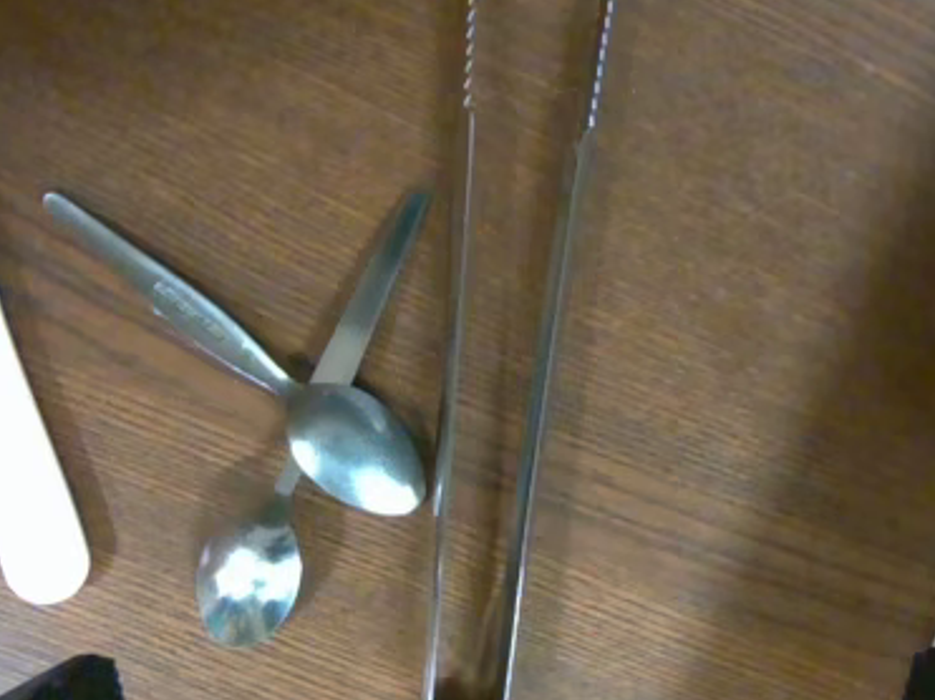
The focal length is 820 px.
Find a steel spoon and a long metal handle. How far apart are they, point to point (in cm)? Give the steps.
Steel spoon: pixel (356, 457), depth ≈ 22.6 cm
Long metal handle: pixel (182, 305), depth ≈ 22.8 cm
Difference across the image ≈ 6.5 cm
Depth difference = 22.8 − 22.6 = 0.2 cm
Total distance = √(difference across the image² + depth difference²) = √(6.5² + 0.2²) = 6.5 cm
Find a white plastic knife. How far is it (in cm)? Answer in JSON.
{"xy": [39, 532], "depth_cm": 21.4}
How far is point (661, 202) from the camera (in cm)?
24.8
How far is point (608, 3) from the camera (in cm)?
24.9
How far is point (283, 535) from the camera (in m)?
0.229
